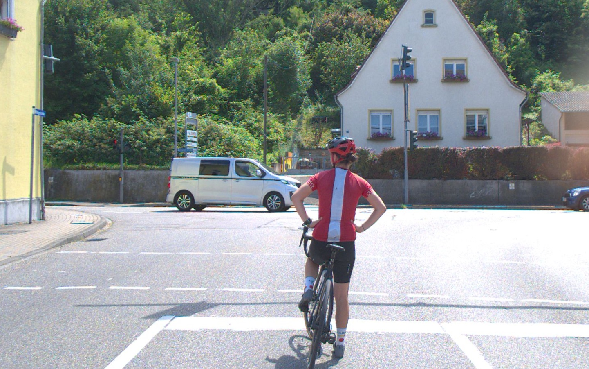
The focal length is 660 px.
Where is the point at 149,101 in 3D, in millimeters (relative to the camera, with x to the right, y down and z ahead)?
(-8078, -4408, 37089)

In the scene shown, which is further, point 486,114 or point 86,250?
point 486,114

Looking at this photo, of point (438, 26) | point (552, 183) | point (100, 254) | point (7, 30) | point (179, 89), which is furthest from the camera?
point (179, 89)

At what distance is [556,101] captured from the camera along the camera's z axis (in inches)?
2012

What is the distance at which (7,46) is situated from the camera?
1627cm

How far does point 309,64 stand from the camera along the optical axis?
64082mm

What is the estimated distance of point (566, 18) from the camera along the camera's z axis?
72.9m

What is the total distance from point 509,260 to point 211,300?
5391mm

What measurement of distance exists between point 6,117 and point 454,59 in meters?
24.8

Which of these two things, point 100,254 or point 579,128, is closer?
point 100,254

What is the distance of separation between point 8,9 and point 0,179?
3.98m

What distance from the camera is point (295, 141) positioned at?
1985 inches

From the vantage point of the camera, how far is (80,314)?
705cm

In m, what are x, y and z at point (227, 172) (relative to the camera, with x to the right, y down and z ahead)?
(-2.38, -0.43, 23.73)

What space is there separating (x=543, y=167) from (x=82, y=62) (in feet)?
92.2

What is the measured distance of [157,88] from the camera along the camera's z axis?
3742cm

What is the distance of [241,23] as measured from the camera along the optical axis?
221 feet

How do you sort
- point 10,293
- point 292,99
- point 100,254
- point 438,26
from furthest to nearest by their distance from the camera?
point 292,99, point 438,26, point 100,254, point 10,293

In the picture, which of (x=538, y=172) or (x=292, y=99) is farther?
(x=292, y=99)

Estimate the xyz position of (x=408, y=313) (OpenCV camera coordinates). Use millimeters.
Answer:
(1182, 1261, 6808)

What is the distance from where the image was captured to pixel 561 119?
4910cm

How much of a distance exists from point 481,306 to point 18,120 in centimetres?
1335

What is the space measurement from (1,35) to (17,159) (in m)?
2.93
